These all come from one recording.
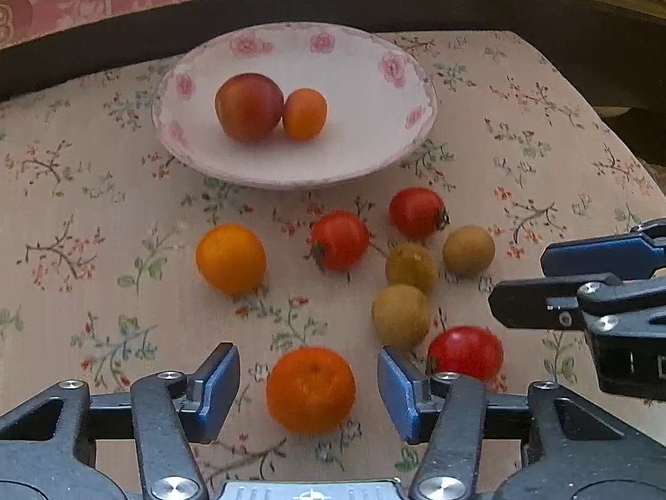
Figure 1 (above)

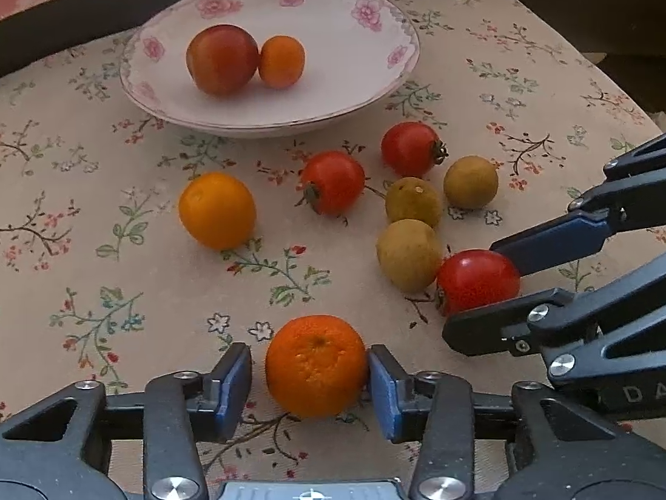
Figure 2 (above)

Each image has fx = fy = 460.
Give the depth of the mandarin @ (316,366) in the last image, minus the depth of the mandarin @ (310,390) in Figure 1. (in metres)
-0.030 meters
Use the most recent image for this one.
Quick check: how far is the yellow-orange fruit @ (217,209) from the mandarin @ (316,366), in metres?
0.081 meters
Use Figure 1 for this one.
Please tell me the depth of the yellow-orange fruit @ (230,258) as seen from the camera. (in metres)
0.203 meters
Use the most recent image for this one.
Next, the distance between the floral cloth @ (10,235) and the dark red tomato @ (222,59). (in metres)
0.151 meters
